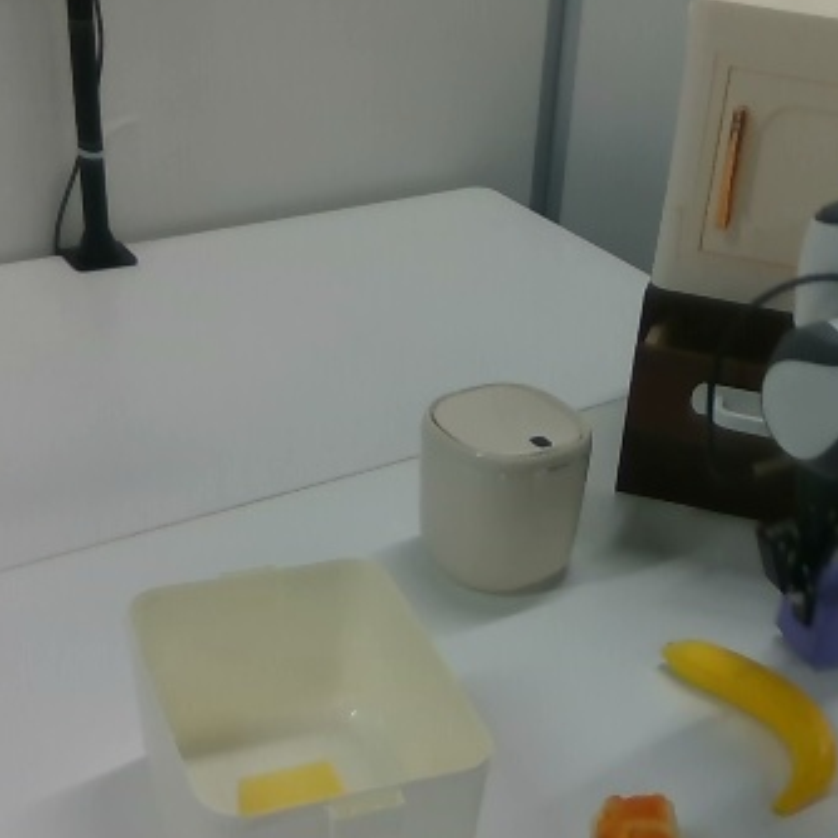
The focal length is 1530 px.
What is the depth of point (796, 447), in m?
0.982
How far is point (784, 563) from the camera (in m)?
1.182
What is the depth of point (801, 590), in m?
1.213
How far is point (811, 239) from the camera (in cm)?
104.1
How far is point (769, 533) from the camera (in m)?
1.177
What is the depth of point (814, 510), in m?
1.169
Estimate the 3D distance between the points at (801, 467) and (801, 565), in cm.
9.9
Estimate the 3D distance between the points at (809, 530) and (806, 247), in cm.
23.1
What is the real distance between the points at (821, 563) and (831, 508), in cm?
5.9
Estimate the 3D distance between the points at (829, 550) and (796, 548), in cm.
3.5
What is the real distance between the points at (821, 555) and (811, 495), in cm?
5.8
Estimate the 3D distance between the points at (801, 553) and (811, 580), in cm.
2.3
